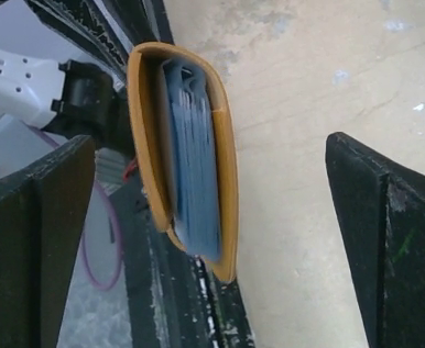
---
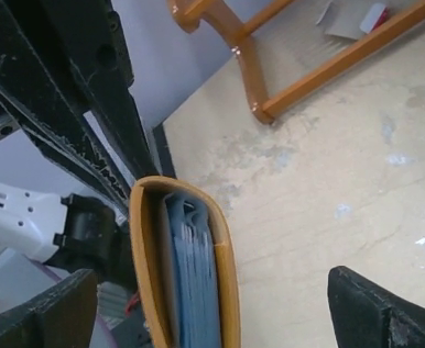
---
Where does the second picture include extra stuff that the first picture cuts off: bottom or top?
top
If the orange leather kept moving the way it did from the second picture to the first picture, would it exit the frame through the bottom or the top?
the top
